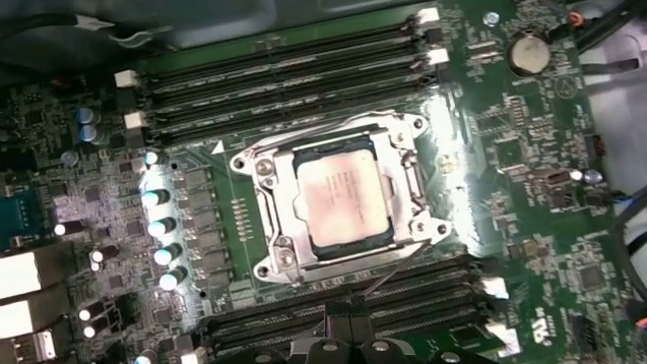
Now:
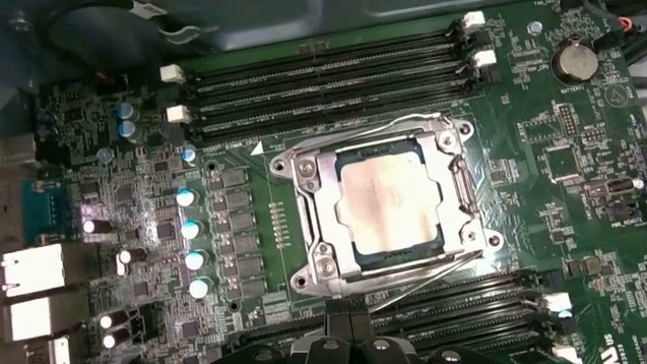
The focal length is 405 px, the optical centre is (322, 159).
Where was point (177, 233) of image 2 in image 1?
[145, 230]
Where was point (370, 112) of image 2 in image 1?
[327, 108]
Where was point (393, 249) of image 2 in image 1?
[348, 240]
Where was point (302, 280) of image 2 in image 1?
[264, 269]
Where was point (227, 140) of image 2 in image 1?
[187, 140]
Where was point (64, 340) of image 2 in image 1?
[47, 333]
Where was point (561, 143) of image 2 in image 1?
[509, 135]
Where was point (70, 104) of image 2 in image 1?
[29, 106]
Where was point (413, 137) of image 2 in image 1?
[368, 134]
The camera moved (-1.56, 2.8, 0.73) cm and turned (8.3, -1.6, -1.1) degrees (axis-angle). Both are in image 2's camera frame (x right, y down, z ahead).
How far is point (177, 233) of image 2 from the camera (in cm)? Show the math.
Match in image 1: (145, 230)
Lens distortion: small
Without the rotation = (145, 230) rotated by (-8.3, 1.6, 1.1) degrees = (150, 288)
Disparity in y = 288 - 233 = 55 px
Pixels from centre = 288 - 159 = 129 px
Depth = (focal length · move down - pixels from centre · move ahead) / disparity = (405 · 2.8 - 129 · 0.73) / 55 = (1134 - 94.17) / 55 = 1039.83 / 55 = 18.9 cm
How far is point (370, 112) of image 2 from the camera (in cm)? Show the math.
Match in image 1: (327, 108)
Lens distortion: small
Without the rotation = (327, 108) rotated by (-8.3, 1.6, 1.1) degrees = (339, 167)
Disparity in y = 167 - 112 = 55 px
Pixels from centre = 167 - 159 = 8 px
Depth = (focal length · move down - pixels from centre · move ahead) / disparity = (405 · 2.8 - 8 · 0.73) / 55 = (1134 - 5.84) / 55 = 1128.16 / 55 = 20.5 cm
